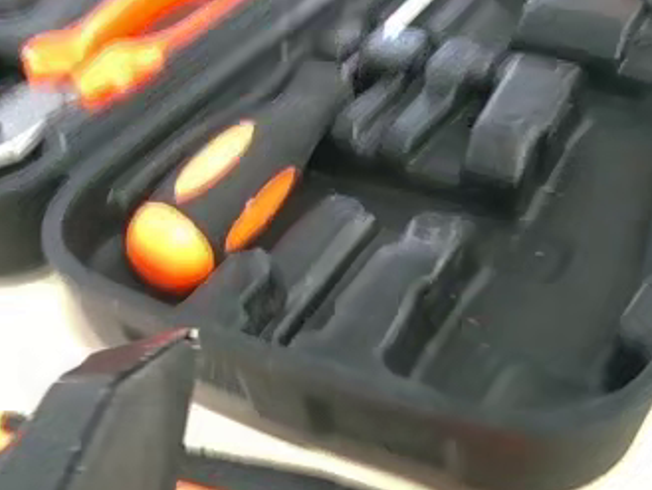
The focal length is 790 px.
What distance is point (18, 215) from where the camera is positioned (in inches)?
8.08

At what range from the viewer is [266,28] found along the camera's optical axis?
0.253 metres

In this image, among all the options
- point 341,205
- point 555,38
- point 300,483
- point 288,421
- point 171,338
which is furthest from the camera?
point 555,38

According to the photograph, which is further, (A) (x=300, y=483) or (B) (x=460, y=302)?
(B) (x=460, y=302)

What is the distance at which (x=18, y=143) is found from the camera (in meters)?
0.225

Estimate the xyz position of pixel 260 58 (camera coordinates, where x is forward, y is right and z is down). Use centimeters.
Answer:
(24.4, -1.9, -5.5)

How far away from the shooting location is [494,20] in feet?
0.919

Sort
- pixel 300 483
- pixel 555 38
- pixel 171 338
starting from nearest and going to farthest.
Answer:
pixel 171 338 → pixel 300 483 → pixel 555 38

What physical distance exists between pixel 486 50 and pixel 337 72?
57mm

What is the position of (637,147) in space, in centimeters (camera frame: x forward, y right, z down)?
(22.8, 9.2, -2.9)

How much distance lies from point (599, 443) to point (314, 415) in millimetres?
55

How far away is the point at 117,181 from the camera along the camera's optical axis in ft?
0.679

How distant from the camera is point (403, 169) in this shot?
21.9 cm

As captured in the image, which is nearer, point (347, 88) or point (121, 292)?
point (121, 292)

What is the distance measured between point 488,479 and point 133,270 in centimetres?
10.0

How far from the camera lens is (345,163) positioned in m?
0.226

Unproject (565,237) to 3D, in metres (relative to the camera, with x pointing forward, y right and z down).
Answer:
(0.203, 0.063, -0.002)

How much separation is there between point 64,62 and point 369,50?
0.306 feet

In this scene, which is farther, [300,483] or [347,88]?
[347,88]

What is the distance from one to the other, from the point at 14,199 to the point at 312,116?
80mm

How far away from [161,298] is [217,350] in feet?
0.137

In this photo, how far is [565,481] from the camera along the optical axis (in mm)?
144

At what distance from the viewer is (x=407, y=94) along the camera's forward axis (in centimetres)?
23.8
